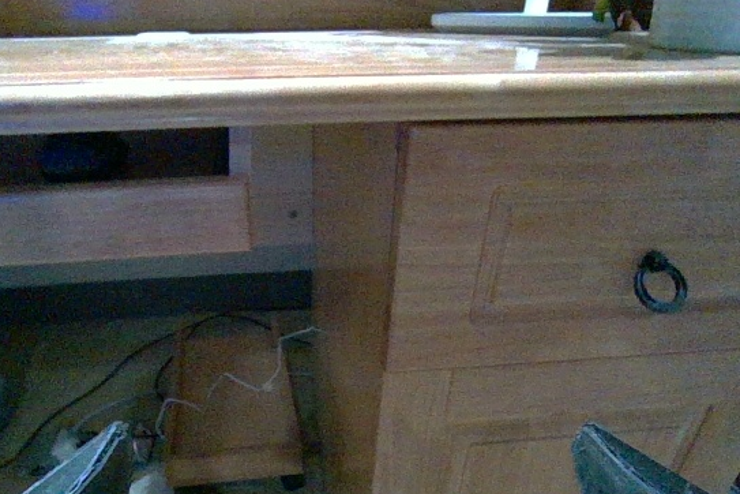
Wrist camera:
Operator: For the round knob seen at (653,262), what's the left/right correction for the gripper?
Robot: 243 millimeters right
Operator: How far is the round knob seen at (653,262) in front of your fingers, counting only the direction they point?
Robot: 284 millimeters
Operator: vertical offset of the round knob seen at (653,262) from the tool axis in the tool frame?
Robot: 87 millimeters down
